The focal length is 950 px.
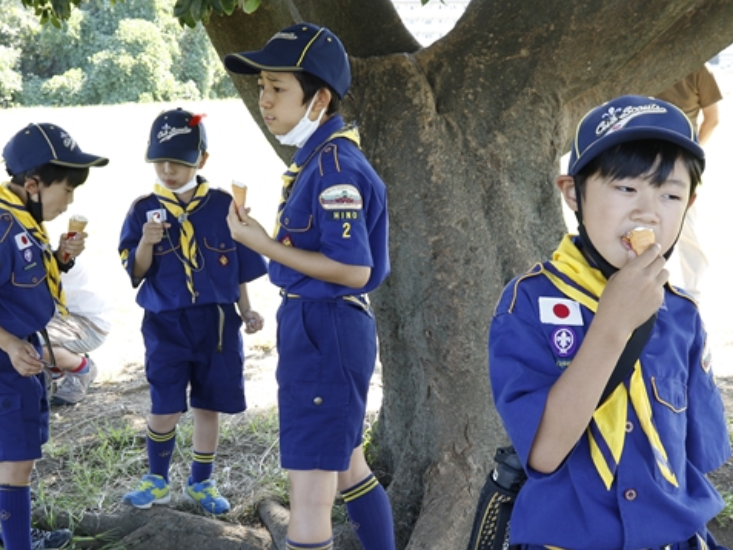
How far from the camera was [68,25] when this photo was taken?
1122 inches

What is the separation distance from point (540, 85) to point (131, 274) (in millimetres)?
1945

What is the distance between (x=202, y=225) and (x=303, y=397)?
129 centimetres

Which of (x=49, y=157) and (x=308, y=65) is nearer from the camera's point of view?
(x=308, y=65)

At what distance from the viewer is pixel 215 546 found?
4.00m

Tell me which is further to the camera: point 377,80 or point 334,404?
point 377,80

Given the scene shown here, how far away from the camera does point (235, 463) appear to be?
498 centimetres

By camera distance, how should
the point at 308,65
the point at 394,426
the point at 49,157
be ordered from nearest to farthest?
the point at 308,65 < the point at 49,157 < the point at 394,426

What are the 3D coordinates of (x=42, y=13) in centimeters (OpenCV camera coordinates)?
(-146, -118, 422)

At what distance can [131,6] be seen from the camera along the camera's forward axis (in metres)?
30.9

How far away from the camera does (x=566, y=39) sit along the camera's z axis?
3.99 m

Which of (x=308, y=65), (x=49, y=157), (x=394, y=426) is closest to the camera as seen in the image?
(x=308, y=65)

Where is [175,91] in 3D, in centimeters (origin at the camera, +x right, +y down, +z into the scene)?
(-607, -585, 2999)

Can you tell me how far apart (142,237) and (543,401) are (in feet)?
8.64

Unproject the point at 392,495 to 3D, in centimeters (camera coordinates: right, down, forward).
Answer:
(11, 95, 410)

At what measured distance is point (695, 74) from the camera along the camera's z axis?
618 cm

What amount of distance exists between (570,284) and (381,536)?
180 centimetres

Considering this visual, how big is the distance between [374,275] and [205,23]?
4.55 ft

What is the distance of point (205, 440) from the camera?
4.32m

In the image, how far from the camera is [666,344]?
6.36 feet

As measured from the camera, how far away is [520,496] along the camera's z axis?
6.29ft

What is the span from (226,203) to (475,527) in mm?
2488
